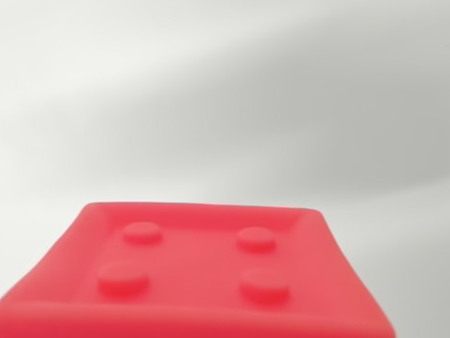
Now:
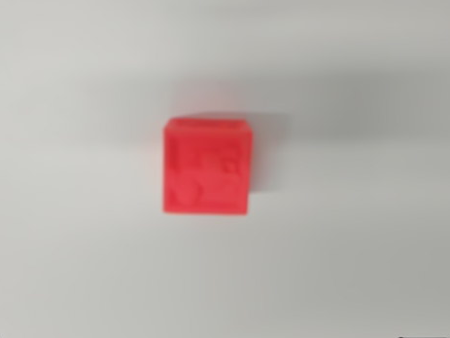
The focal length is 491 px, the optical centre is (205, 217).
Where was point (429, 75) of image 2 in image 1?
out of view
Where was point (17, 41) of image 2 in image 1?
out of view
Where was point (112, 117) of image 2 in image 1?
out of view
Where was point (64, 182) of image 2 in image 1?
out of view
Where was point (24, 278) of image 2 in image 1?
out of view
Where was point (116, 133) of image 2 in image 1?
out of view
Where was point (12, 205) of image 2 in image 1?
out of view
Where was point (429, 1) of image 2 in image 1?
out of view
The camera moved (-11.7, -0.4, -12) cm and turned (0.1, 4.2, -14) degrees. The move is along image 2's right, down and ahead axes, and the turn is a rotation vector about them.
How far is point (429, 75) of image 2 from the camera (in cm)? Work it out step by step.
Same point in image 1: out of view, so can't triangulate
Depth ≈ 33.2 cm
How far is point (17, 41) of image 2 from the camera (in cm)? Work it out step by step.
Same point in image 1: out of view, so can't triangulate
Depth ≈ 33.0 cm
